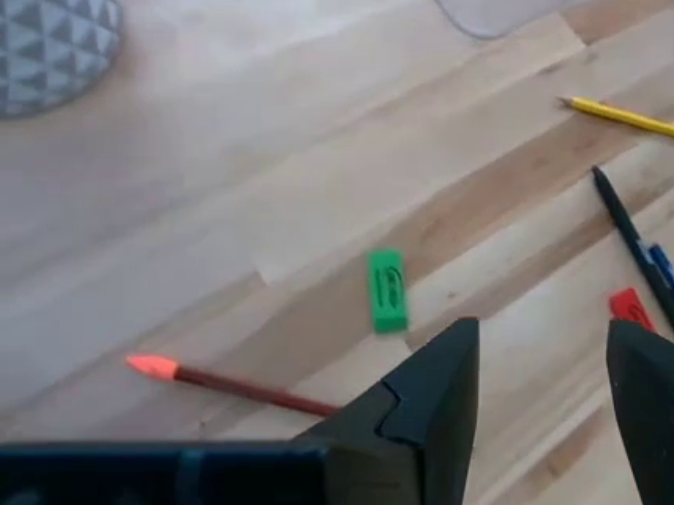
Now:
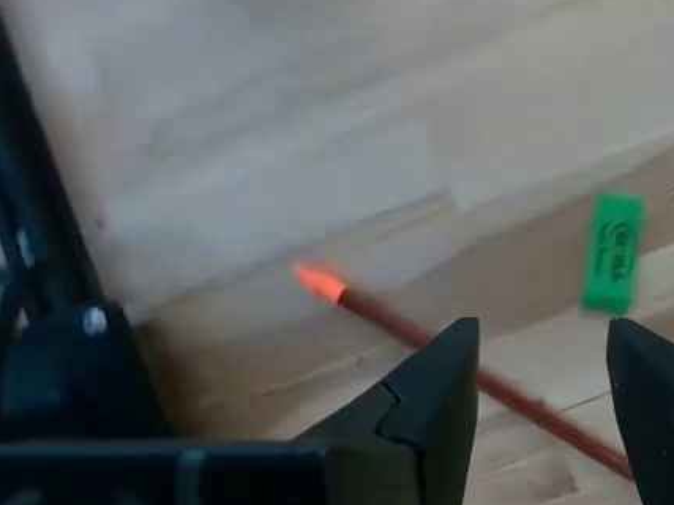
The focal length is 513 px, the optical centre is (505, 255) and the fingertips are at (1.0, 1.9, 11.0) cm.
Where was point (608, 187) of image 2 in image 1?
[373, 248]
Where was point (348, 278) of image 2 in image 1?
[177, 357]
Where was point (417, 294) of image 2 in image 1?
[240, 358]
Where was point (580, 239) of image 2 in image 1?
[363, 285]
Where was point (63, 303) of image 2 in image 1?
out of view
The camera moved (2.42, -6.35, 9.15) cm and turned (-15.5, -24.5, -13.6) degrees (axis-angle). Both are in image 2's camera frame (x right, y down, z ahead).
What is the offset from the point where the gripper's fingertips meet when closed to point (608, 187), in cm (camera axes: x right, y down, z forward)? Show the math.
In image 1: (373, 248)
Lens distortion: small
Without the rotation = (373, 248) rotated by (15.5, 24.5, 13.6) degrees = (617, 100)
Disparity in y = 100 − 187 = -87 px
Pixels from centre = 100 − 255 = -155 px
Depth = (focal length × move down − pixels from centre × move ahead) / disparity = (513 × (-6.35) − (-155) × 9.15) / (-87) = (-3257.55 − (-1418.25)) / (-87) = -1839.3 / (-87) = 21.1 cm
Right of the camera = (x − centre x) × depth / focal length = (608 − 505) × 21.1 / 513 = 4.2 cm
Down from the camera = (y − centre y) × depth / focal length = (187 − 255) × 21.1 / 513 = -2.8 cm
From the fingertips = (right, down, depth) − fingertips = (4.2, -2.8, 21.1) − (1.0, 1.9, 11.0) = (3.2, -4.7, 10.1) cm
Between the fingers? no
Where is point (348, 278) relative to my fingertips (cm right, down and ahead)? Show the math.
In image 1: (177, 357)
Lens distortion: small
Without the rotation = (177, 357) rotated by (15.5, 24.5, 13.6) degrees = (435, 167)
Disparity in y = 167 − 278 = -111 px
Pixels from centre = 167 − 255 = -88 px
Depth = (focal length × move down − pixels from centre × move ahead) / disparity = (513 × (-6.35) − (-88) × 9.15) / (-111) = (-3257.55 − (-805.2)) / (-111) = -2452.35 / (-111) = 22.1 cm
Right of the camera = (x − centre x) × depth / focal length = (348 − 505) × 22.1 / 513 = -6.8 cm
Down from the camera = (y − centre y) × depth / focal length = (278 − 255) × 22.1 / 513 = 1.0 cm
From the fingertips = (right, down, depth) − fingertips = (-6.8, 1.0, 22.1) − (1.0, 1.9, 11.0) = (-7.8, -0.9, 11.1) cm
Between the fingers? no
